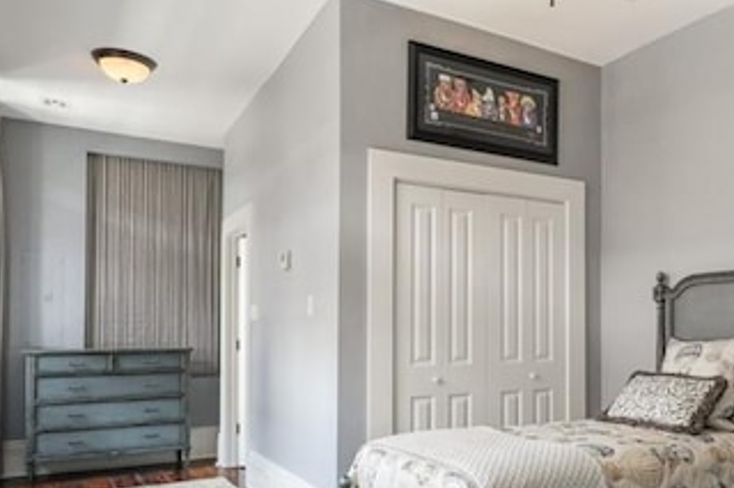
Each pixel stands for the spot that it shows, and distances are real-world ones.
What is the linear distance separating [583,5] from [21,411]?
534 centimetres

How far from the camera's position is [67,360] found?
5.87m

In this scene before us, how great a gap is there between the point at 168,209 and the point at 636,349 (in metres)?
4.44

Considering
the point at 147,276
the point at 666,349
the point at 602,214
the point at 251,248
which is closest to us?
the point at 666,349

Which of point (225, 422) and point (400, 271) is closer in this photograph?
point (400, 271)

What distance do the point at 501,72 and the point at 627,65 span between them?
905mm

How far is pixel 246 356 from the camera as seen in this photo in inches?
223

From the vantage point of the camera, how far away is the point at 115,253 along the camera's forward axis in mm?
6588

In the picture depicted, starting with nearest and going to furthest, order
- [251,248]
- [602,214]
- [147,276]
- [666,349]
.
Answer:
[666,349], [602,214], [251,248], [147,276]

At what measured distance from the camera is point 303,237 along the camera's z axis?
4346mm

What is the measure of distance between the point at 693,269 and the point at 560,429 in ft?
4.93

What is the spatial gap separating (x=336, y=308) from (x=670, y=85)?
244cm

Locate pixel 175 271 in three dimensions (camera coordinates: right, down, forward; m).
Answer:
(-1.66, 0.29, 6.71)

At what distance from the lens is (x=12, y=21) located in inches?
182

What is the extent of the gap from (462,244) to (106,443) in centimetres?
354

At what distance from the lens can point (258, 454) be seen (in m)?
5.03

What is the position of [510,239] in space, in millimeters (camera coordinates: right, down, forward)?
(897, -28, 4228)

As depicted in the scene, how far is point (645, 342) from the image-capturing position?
4.06 metres

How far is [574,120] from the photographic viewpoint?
458 centimetres

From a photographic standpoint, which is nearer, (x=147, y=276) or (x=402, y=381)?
(x=402, y=381)

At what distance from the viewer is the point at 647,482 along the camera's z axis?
2.35m

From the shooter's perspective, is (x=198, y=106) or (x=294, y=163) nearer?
(x=294, y=163)

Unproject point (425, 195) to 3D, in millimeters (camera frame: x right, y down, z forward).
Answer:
(354, -266, 4021)
